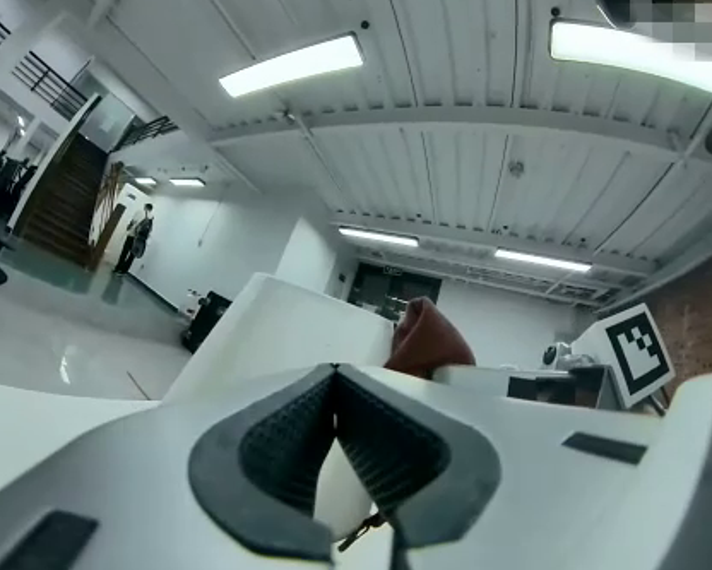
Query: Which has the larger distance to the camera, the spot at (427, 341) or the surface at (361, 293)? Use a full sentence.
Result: Comparing the surface at (361, 293) and the spot at (427, 341), the more distant object is the surface at (361, 293).
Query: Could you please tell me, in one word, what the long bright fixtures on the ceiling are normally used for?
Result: Lighting
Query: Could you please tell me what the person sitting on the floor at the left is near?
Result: The person at the left is standing rather than sitting, near the staircase.
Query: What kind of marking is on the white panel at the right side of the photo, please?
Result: A black-and-white square fiducial marker
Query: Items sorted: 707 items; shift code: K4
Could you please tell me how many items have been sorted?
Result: 707 items
